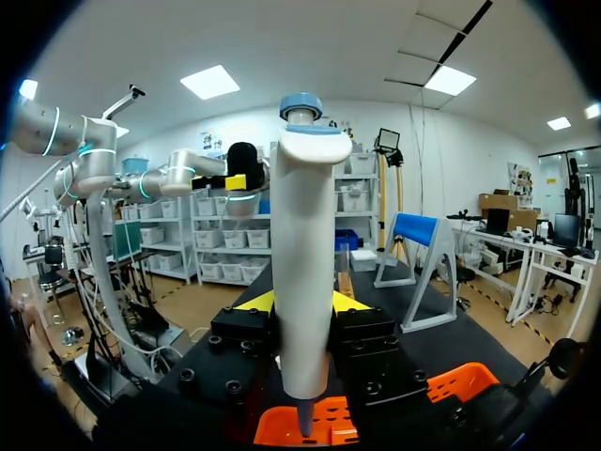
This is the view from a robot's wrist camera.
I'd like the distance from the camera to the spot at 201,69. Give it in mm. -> About 1528 mm
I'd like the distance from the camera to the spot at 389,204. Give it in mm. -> About 2568 mm
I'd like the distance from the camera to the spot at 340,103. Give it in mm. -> About 2564 mm
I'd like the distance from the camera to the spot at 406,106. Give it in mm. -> About 2457 mm
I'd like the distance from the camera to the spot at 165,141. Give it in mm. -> About 2871 mm
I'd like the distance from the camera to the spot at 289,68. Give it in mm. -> About 1797 mm
